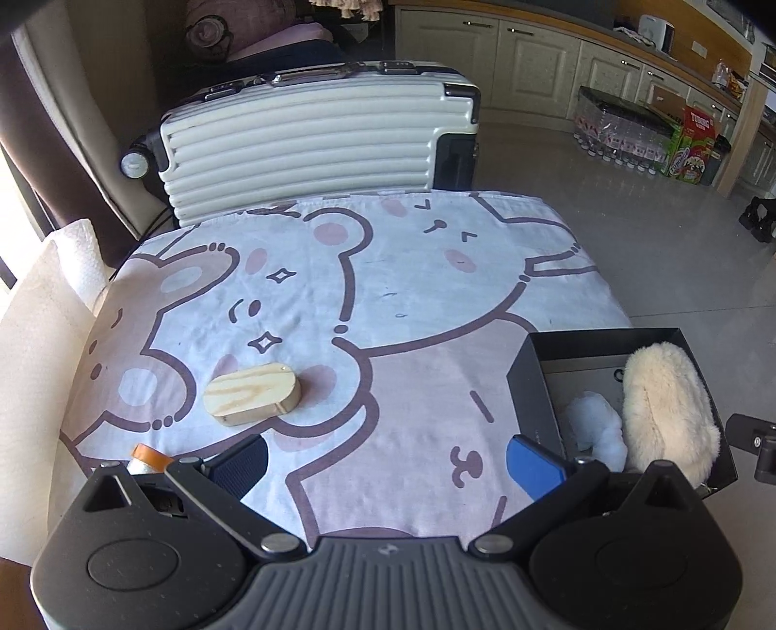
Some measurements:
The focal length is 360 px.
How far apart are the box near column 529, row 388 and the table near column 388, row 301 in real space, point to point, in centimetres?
I'd say 18.5 cm.
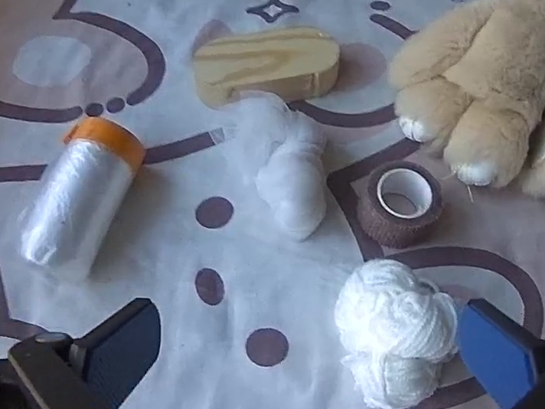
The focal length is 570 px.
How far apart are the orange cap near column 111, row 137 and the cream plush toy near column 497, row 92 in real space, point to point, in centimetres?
I'd say 21.4 cm.
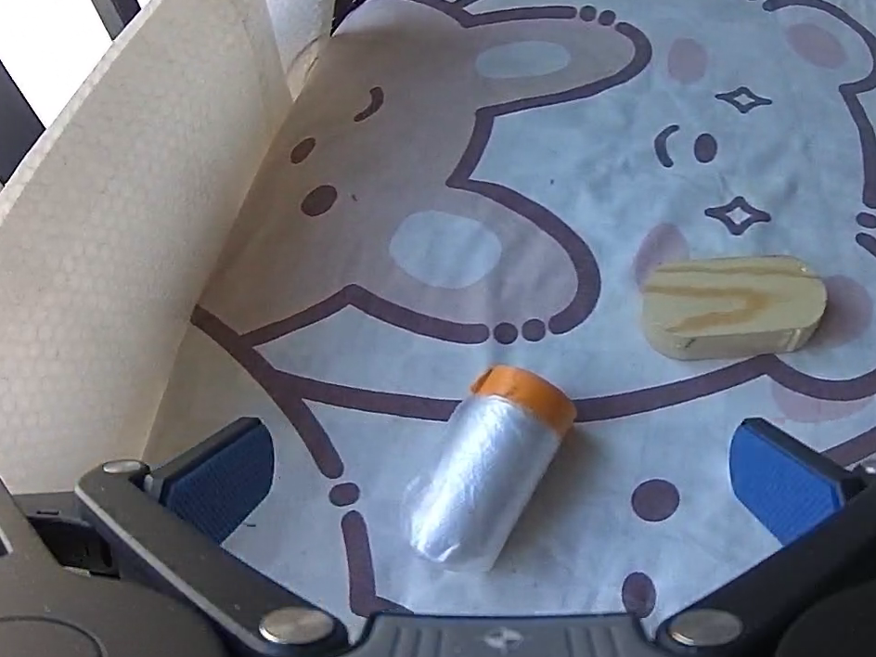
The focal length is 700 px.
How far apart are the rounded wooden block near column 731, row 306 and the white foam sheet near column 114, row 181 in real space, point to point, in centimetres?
I'd say 30.5 cm.
